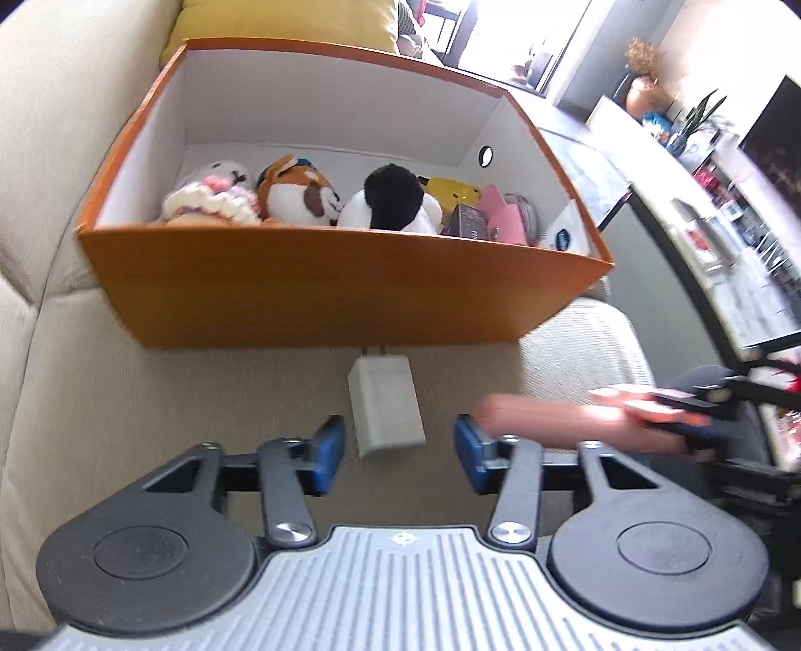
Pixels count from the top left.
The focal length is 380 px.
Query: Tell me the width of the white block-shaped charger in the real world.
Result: 37 mm
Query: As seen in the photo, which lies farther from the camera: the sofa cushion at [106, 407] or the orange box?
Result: The orange box
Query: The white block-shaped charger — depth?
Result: 208 mm
